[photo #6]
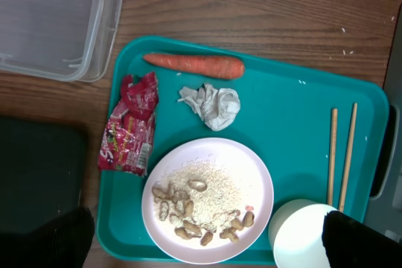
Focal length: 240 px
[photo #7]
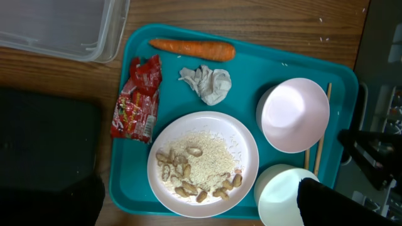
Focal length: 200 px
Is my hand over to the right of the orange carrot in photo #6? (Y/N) N
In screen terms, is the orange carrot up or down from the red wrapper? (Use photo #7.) Up
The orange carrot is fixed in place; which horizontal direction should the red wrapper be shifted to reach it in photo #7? Right
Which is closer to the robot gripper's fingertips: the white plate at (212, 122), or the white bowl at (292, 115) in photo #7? The white plate
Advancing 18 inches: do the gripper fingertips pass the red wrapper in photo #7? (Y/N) Y
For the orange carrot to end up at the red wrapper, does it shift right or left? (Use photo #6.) Left
